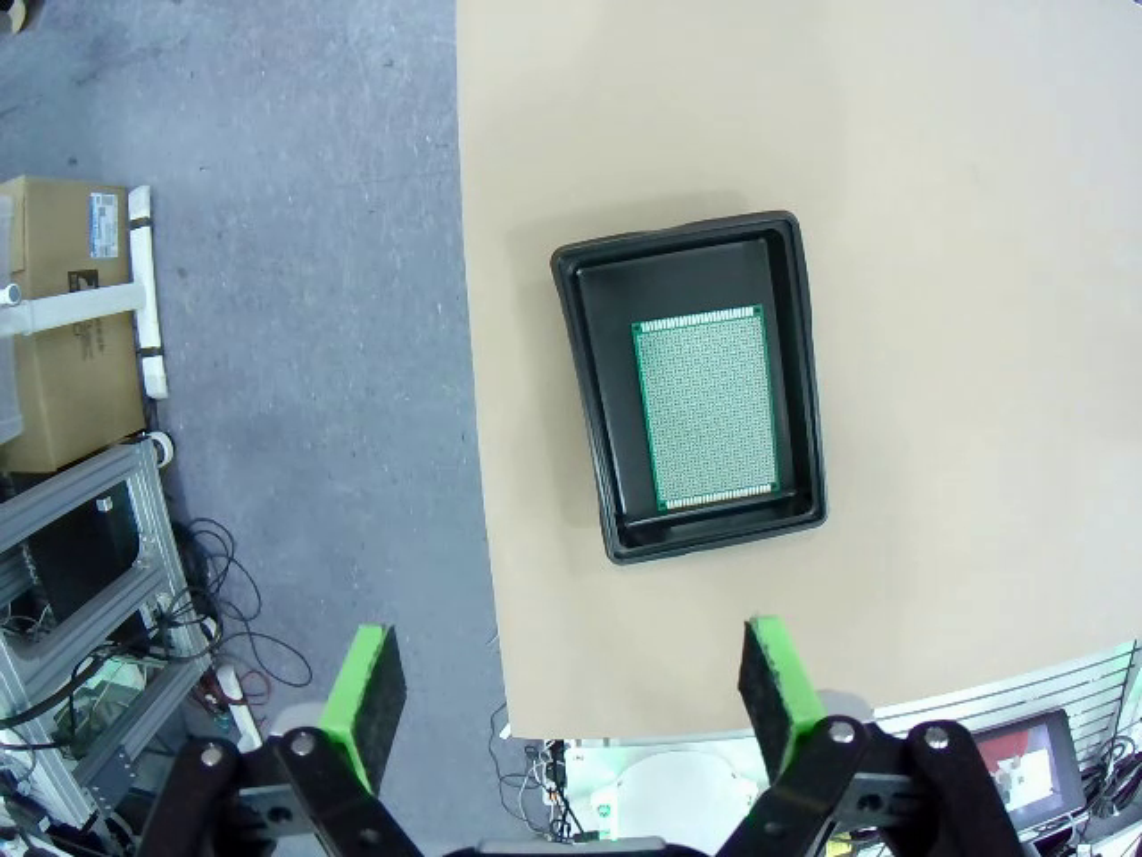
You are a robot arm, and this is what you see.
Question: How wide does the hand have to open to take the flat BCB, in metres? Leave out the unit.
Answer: 0.080

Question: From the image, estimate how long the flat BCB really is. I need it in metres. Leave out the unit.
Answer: 0.119

